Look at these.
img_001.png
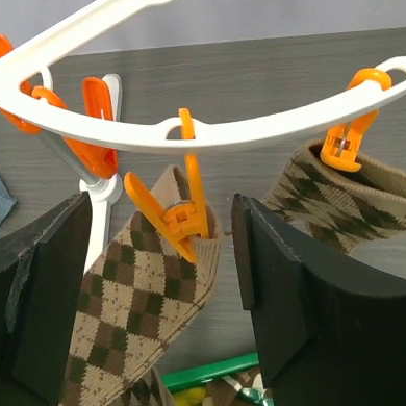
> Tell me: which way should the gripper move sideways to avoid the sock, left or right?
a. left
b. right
b
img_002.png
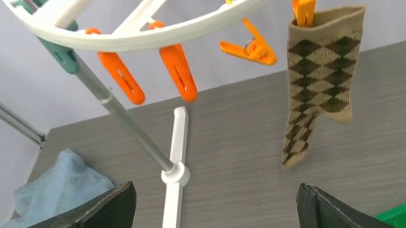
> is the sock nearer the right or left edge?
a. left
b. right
b
